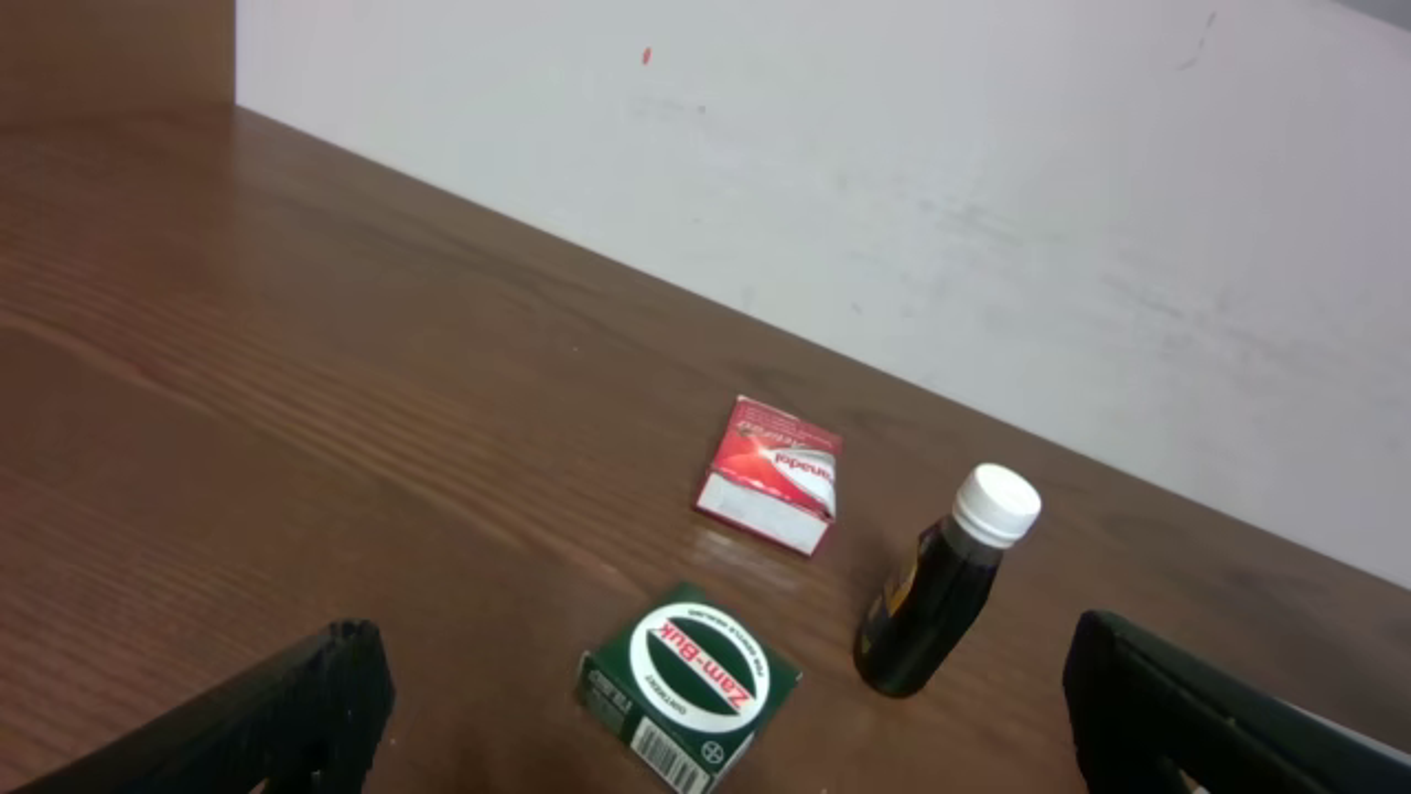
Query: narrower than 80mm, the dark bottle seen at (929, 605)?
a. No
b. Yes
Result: b. Yes
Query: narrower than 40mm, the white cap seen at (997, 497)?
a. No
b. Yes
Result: b. Yes
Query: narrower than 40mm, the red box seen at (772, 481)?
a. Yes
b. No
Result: b. No
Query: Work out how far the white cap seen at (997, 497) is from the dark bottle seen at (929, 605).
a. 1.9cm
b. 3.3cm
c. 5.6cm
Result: c. 5.6cm
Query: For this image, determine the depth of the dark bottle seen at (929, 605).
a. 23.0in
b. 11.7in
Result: b. 11.7in
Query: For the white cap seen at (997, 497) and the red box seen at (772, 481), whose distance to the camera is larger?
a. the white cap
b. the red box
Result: b. the red box
